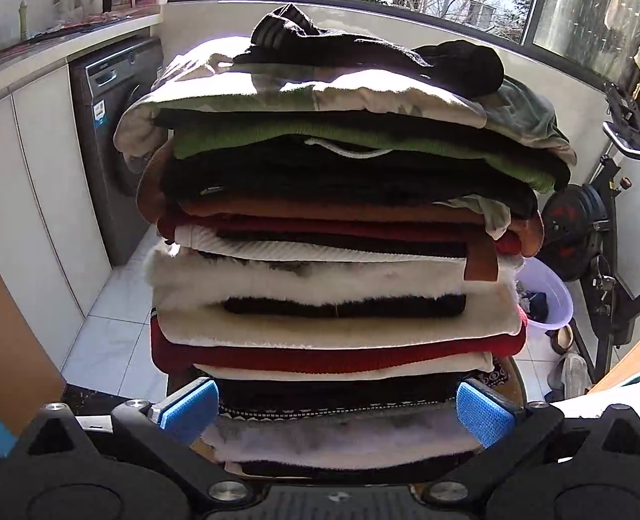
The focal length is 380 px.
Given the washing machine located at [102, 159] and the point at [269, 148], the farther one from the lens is the washing machine located at [102, 159].
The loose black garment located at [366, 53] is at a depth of 0.31 m.
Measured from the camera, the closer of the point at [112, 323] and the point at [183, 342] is the point at [183, 342].
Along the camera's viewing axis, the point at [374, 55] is 0.31 m out.
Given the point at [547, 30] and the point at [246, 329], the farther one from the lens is the point at [547, 30].
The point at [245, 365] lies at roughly 0.41 m from the camera.
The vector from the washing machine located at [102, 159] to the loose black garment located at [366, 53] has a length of 1.11 m.
